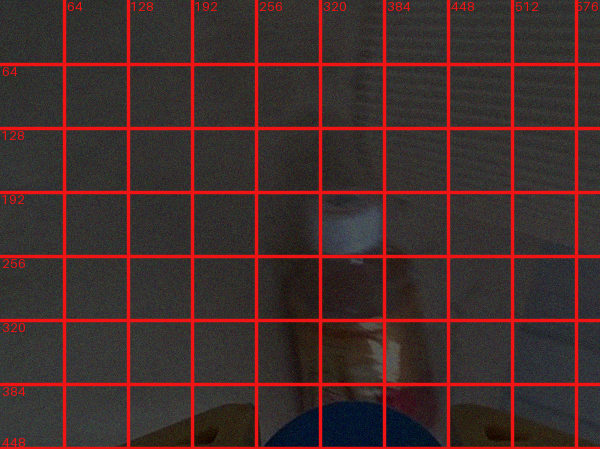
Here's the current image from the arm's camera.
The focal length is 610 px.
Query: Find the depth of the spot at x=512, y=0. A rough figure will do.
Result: 24 cm.
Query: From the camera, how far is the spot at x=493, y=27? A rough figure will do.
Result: 24 cm.
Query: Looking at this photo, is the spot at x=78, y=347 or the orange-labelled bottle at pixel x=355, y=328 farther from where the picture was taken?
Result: The orange-labelled bottle at pixel x=355, y=328.
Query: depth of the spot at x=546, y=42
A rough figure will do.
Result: 23 cm.
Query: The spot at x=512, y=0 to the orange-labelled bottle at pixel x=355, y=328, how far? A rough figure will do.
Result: 15 cm.
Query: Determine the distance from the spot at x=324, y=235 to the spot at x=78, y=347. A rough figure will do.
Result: 10 cm.
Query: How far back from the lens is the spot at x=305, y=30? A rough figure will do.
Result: 25 cm.
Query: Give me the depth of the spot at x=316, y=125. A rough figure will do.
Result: 27 cm.
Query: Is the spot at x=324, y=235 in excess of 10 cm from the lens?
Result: Yes.
